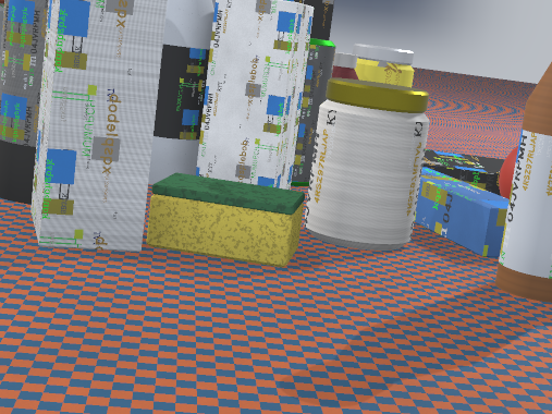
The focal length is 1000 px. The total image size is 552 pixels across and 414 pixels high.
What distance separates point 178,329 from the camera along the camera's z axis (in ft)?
1.530

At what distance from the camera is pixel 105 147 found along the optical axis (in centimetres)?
58.3

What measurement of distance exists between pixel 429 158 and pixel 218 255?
41.1cm

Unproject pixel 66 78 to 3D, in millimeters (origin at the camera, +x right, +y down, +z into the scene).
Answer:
(-117, -72, 569)

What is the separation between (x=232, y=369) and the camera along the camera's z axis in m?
0.422

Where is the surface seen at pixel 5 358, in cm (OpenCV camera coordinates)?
(-10.7, 6.0, 40.3)

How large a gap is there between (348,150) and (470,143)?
0.917m

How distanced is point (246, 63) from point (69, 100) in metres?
0.227

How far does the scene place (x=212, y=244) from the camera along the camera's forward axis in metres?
0.610

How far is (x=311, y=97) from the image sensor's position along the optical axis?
901mm

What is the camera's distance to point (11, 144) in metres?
0.693

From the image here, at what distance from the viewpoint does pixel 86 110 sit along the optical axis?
0.575m

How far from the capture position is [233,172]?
30.98 inches

